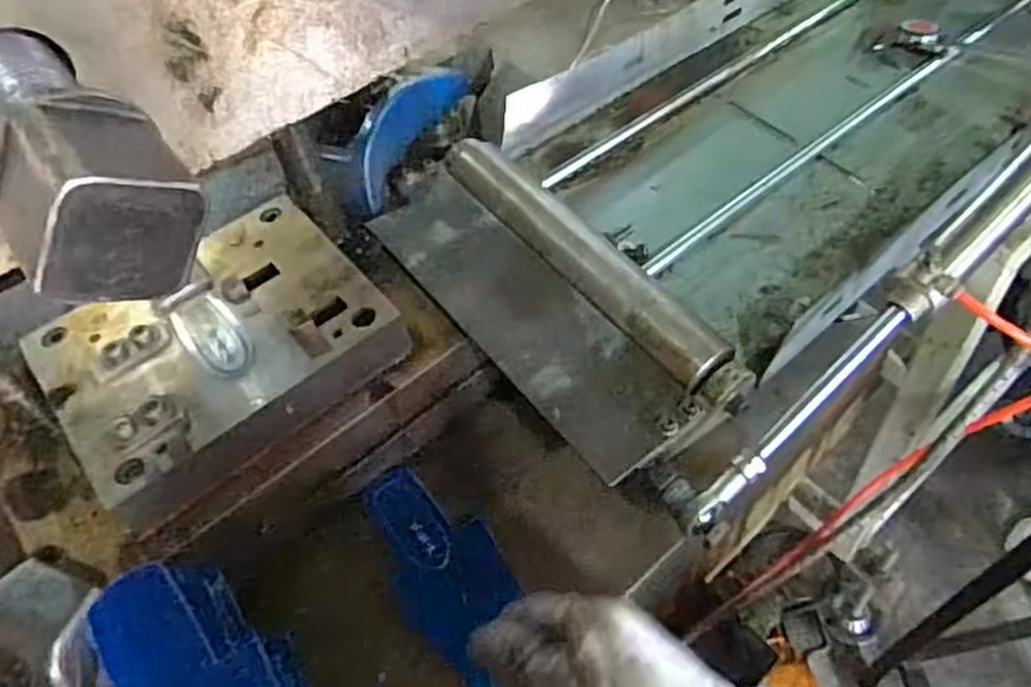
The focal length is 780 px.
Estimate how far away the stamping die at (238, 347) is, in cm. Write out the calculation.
Endpoints: (71, 451), (372, 282)
Actual size ~ 23.2 cm
Apparent size = sqrt((372 - 71)**2 + (451 - 282)**2) = 345 px
Distance = focal length * actual size / apparent size = 780 * 23.2 / 345 = 52.5 cm
